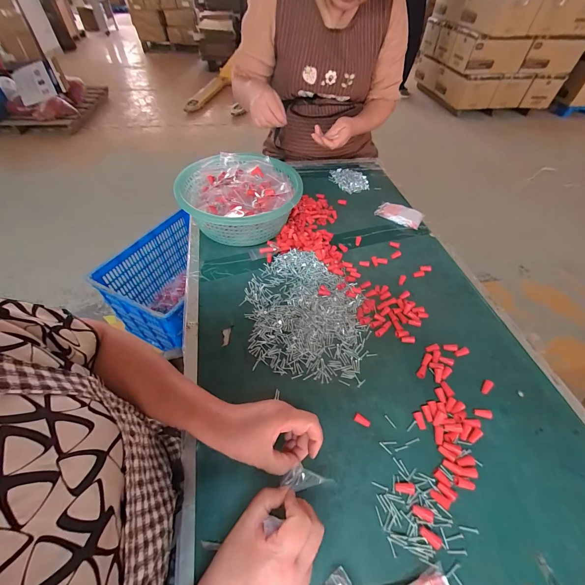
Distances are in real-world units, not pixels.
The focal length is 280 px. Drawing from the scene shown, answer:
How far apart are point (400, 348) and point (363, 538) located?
271mm

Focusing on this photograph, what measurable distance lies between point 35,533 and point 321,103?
3.574 ft

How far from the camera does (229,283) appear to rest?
58.1cm

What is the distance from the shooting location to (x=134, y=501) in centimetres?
23.8

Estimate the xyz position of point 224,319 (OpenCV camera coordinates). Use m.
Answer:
(-0.124, 0.049, 0.518)

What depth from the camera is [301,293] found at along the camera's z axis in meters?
0.55

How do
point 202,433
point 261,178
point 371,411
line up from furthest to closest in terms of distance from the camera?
point 261,178, point 371,411, point 202,433

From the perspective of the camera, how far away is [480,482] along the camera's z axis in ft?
1.20

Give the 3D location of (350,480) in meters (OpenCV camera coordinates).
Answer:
(0.075, 0.243, 0.365)

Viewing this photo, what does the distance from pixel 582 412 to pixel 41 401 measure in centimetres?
68.4

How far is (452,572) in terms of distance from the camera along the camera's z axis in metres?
0.31

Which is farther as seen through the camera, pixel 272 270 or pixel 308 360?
pixel 272 270

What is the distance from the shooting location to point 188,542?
0.32 m

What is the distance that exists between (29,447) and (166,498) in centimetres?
15.5

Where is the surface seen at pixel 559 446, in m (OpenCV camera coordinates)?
(0.381, 0.220, 0.403)

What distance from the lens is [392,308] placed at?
0.55 meters

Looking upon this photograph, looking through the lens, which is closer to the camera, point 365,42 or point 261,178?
point 261,178

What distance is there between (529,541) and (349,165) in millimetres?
938

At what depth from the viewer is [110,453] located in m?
0.22

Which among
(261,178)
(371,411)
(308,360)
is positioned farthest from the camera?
(261,178)

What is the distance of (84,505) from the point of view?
190 millimetres

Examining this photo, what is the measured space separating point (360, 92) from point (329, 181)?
0.34m
